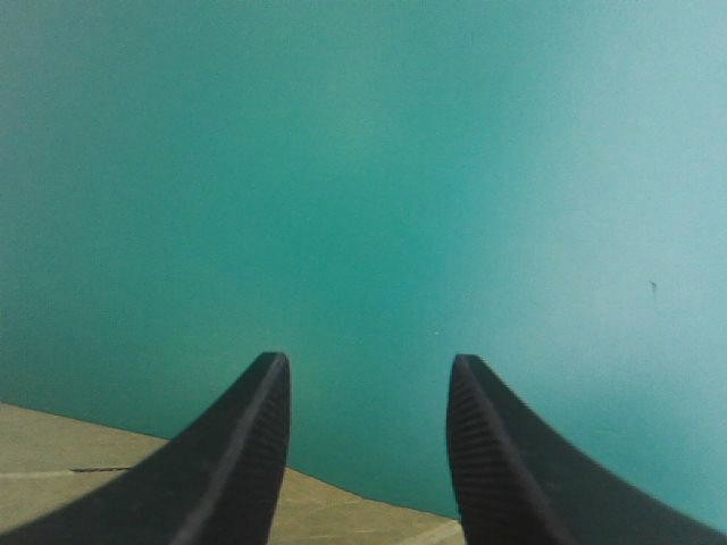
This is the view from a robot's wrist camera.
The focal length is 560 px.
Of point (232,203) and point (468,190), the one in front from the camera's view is point (468,190).
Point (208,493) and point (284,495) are 20.4 cm apart.
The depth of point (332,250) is 30.7 cm.
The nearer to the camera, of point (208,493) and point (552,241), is point (208,493).
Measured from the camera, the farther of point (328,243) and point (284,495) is point (328,243).
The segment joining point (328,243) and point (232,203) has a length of 7.1 cm.
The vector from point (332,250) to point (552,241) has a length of 11.4 cm.
